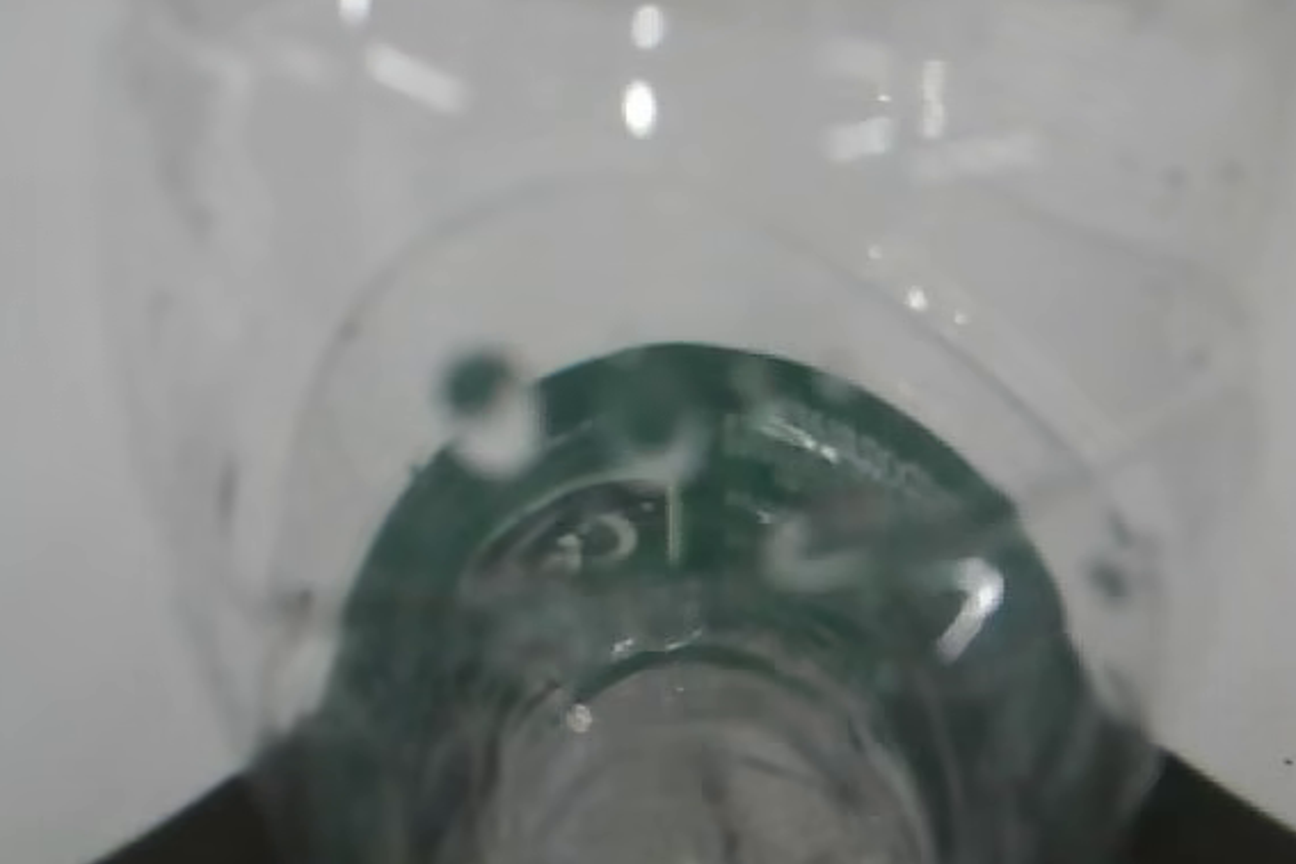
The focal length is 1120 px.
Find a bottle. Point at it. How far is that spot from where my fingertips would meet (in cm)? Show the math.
Where the fingertips would meet: pixel (695, 608), depth: about 12.1 cm
Bottle: pixel (684, 300), depth: about 24.7 cm
Ahead = object depth - fingertip depth = 24.7 - 12.1 = 12.6 cm
Right of the fingertips: about -0.4 cm
Down from the fingertips: about -4.1 cm
Distance = sqrt(ahead^2 + right^2 + down^2) = sqrt(12.6^2 + (-0.4)^2 + (-4.1)^2) = 13.3 cm
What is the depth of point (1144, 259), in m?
0.26
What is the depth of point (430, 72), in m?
0.32
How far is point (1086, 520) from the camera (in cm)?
19.5
